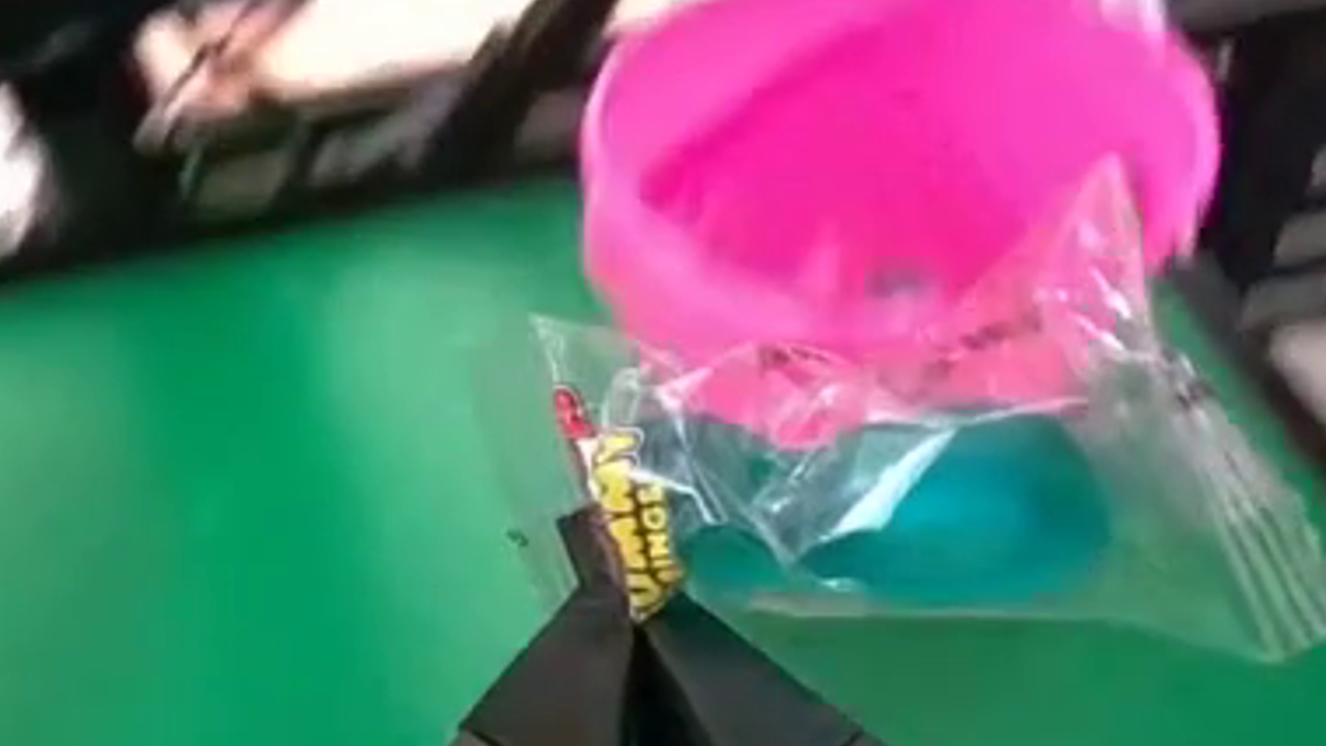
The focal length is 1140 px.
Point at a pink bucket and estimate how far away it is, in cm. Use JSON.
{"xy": [858, 120], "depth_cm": 34.6}
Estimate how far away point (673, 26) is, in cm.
31.3
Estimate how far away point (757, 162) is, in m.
0.358
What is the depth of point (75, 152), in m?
0.419
